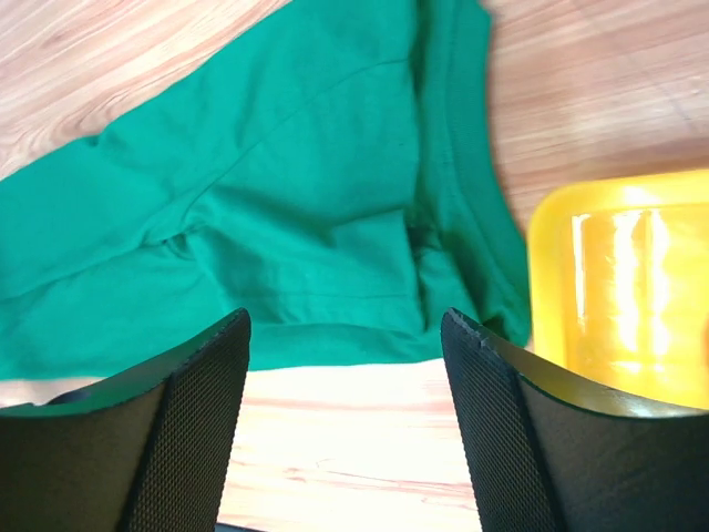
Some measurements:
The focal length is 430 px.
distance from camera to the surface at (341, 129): 10 in
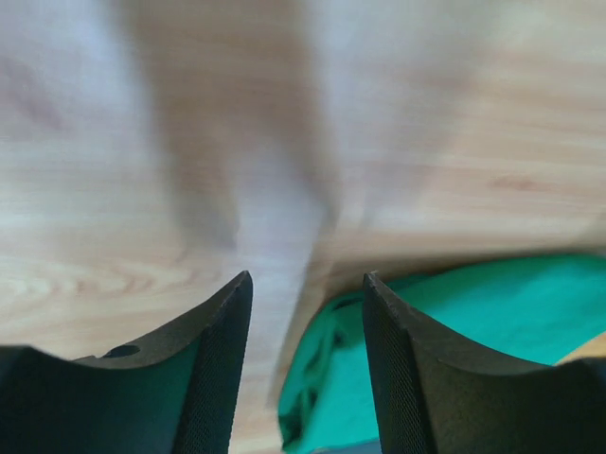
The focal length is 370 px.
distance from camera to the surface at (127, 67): 4 in
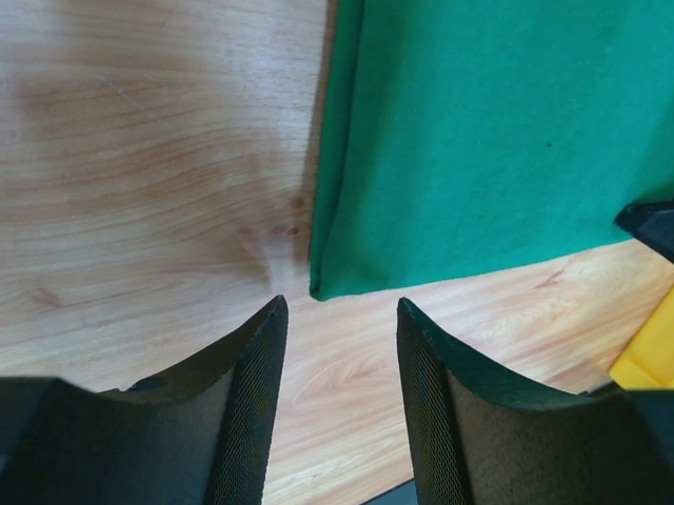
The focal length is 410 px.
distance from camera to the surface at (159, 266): 5 in
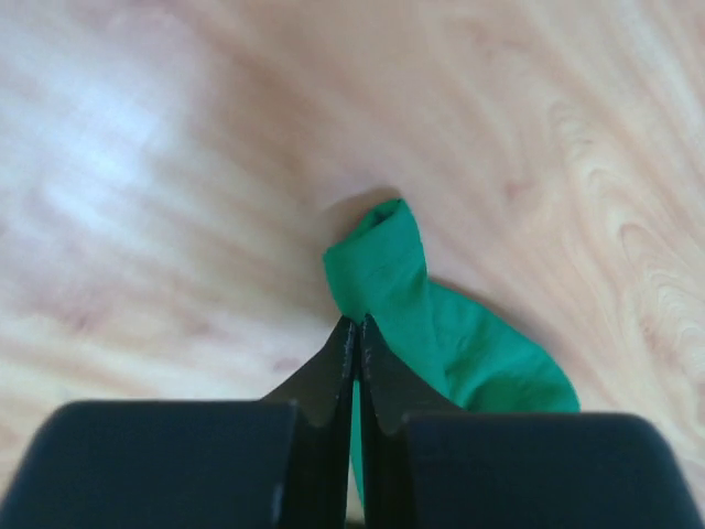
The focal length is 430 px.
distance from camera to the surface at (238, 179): 5 in
